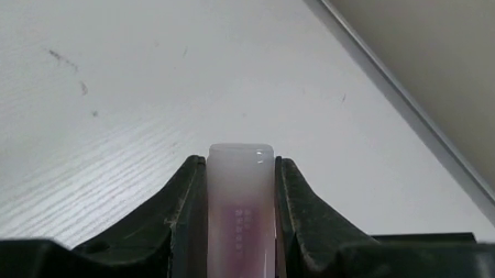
How far must I translate sideways so my jaws align with the pink-purple highlighter at (x=240, y=168)?
Left by 0.002 m.
Looking at this photo, what's the depth of the pink-purple highlighter at (x=240, y=168)?
[A] 0.149 m [B] 0.230 m
[A] 0.149 m
